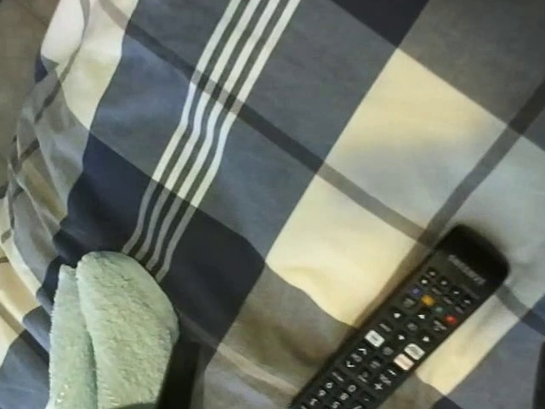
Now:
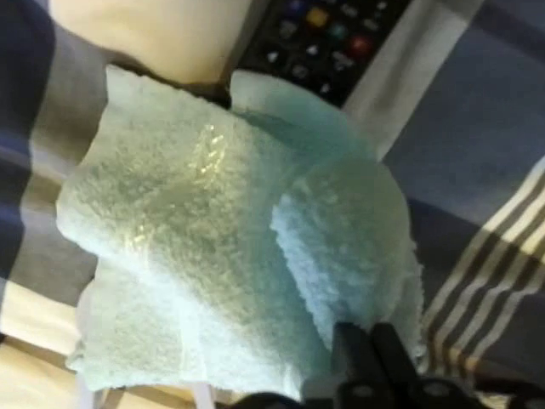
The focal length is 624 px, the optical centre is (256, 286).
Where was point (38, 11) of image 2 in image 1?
[259, 259]
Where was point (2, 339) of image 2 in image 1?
out of view
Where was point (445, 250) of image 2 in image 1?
out of view
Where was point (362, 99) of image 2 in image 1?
[447, 347]
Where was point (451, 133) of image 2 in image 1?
[502, 379]
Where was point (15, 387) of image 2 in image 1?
out of view
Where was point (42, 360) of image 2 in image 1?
out of view
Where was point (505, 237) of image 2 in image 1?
out of view
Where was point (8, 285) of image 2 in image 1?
out of view
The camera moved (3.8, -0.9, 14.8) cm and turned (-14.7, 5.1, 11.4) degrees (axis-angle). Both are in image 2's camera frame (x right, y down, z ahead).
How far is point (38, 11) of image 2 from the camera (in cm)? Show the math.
Same point in image 1: (259, 259)
Lens distortion: small
With the camera's turn undone = (259, 259) rotated by (14.7, -5.1, -11.4) degrees = (180, 99)
Disparity in x = 180 − 38 = 142 px
Pixels from centre = 180 − 256 = -76 px
Depth = (focal length × move right − pixels from centre × move ahead) / disparity = (624 × 3.8 − (-76) × 14.8) / 142 = (2371.2 − (-1124.8)) / 142 = 3496 / 142 = 24.6 cm
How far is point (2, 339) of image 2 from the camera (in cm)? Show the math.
Same point in image 1: out of view, so can't triangulate
Estimated depth ≈ 38.4 cm
